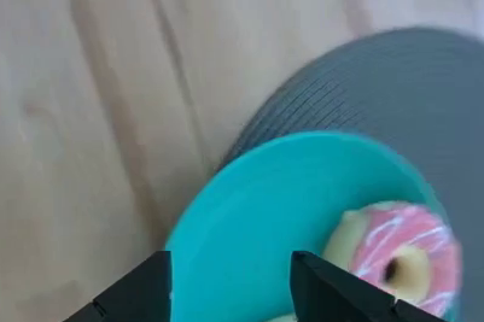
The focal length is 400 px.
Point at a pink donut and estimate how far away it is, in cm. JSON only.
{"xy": [392, 244], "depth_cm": 21.4}
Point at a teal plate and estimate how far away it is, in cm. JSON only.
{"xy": [267, 209], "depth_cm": 22.9}
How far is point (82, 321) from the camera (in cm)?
6.7
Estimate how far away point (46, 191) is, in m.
0.195
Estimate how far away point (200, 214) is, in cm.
21.1
